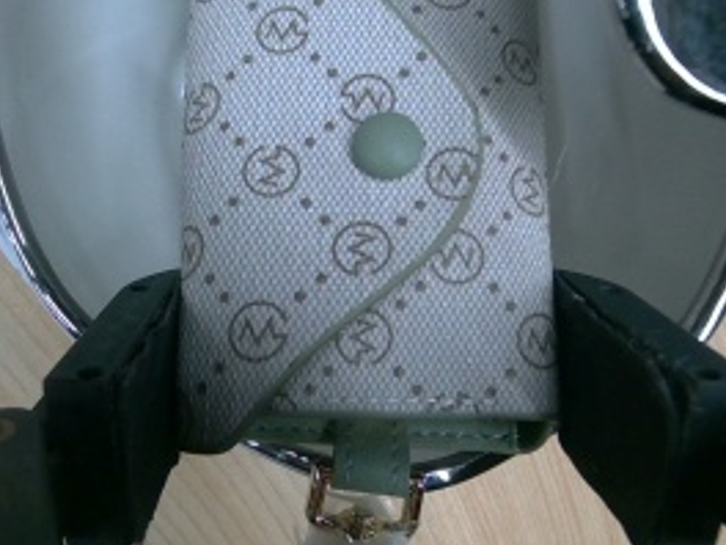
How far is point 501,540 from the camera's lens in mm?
229

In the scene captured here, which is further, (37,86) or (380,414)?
(37,86)

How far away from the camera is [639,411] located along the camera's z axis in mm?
73

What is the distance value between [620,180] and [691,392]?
55 millimetres

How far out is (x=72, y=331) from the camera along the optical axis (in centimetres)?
9.7

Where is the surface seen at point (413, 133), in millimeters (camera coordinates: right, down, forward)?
(7, -19, 85)

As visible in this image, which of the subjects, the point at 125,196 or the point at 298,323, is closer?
the point at 298,323

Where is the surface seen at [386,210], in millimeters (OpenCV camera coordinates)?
(3, -9, 83)

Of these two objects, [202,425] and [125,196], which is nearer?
[202,425]

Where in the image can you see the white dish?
[78,108]

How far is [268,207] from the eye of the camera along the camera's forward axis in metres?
0.08

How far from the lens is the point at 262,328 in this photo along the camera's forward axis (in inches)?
3.18

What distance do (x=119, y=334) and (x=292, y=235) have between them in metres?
0.03

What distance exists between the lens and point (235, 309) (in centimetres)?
8.1

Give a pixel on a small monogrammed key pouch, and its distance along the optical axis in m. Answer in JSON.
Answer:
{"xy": [361, 218], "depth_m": 0.083}

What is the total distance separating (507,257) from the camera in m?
0.09

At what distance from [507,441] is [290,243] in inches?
1.69

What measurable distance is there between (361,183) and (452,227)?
0.046 ft

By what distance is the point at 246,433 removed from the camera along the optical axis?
0.268ft
